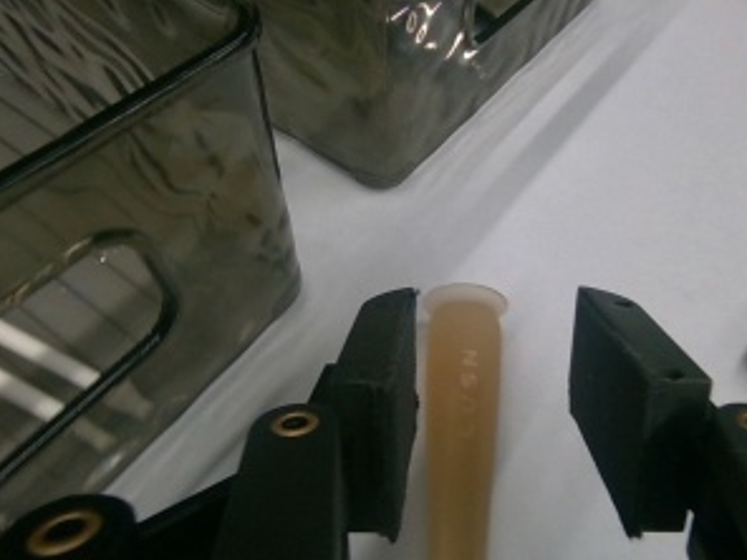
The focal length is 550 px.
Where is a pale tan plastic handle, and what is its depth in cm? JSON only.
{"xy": [468, 306], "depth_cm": 13.2}
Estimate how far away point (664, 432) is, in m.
0.071
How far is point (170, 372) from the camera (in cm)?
11.3
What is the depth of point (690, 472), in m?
0.072
